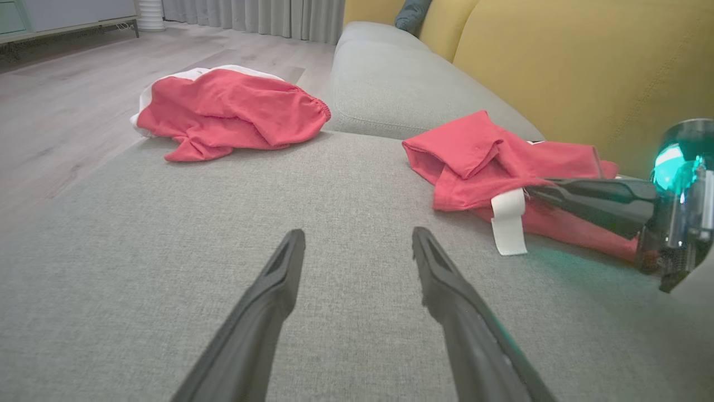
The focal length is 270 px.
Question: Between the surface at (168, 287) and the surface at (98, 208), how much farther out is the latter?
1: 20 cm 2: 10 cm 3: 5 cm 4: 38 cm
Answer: 3

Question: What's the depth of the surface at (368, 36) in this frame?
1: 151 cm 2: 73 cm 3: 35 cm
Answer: 1

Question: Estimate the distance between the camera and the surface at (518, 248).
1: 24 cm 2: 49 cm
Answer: 1

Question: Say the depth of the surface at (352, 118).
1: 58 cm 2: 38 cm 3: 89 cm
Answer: 1

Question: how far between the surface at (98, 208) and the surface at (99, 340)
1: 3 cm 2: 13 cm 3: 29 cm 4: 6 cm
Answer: 2

